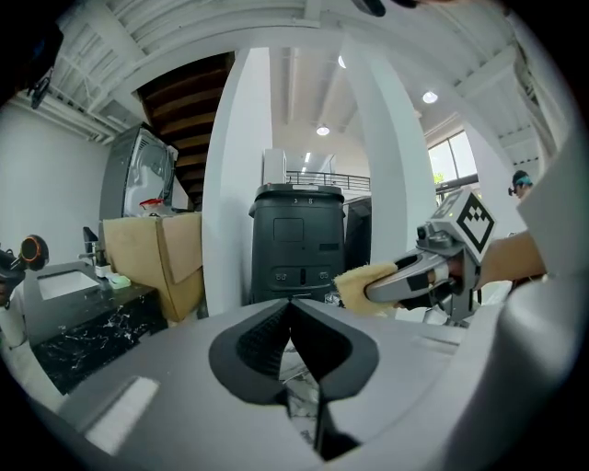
Give the depth of the spot seen at (297,243) relative to the camera. Give it in m. 0.73 m.
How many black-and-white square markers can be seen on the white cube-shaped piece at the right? One black-and-white marker is clearly visible on it.
From where this photo was taken, how far away is the point at (306,179) (m)? 5.98 m.
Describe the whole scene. This is a wide, rounded view of a bright indoor space with white walls and a high white ceiling. A dark gripper points forward in the foreground, and an arm reaches in from the right with another gripper. Behind them are a tall dark machine or container between white pillars, and a counter with a sink on the left.
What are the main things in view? In view are a dark gripper, a second gripper holding something tan, a large dark machine or container, a sink in a dark marbled counter, a tan box-like object, a front-loading appliance and a staircase.
